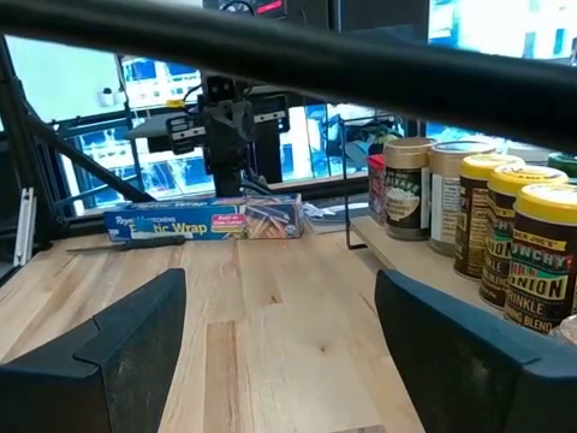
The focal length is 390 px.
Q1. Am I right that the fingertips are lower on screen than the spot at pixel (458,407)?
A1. no

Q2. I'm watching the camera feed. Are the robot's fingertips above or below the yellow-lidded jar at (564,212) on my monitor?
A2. below

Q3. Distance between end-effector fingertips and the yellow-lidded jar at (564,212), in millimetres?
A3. approx 213 mm

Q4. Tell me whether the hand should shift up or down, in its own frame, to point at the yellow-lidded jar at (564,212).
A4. down

